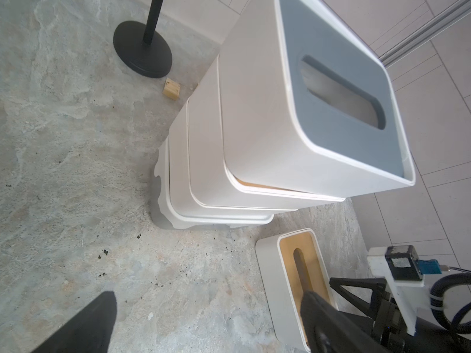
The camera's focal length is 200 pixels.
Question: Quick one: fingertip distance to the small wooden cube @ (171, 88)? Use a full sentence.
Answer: The Euclidean distance from the gripper fingertips to the small wooden cube @ (171, 88) is 377mm.

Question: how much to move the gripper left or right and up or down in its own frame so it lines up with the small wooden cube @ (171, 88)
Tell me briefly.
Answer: It's 75mm to the left and 72mm up.

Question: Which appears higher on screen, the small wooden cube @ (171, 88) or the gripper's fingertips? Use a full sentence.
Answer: The small wooden cube @ (171, 88) is higher in the photo.

